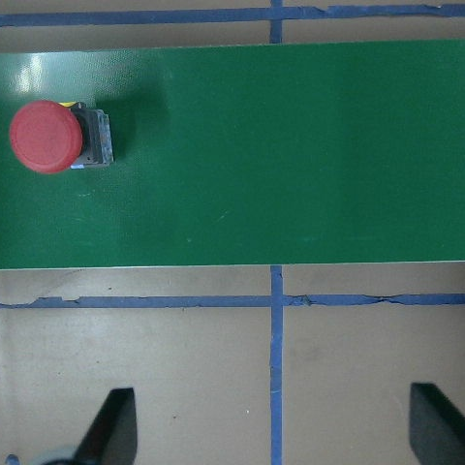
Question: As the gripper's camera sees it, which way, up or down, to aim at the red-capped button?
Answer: Up.

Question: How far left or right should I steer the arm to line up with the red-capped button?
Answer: 117 mm to the left.

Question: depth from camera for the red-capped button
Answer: 245 mm.

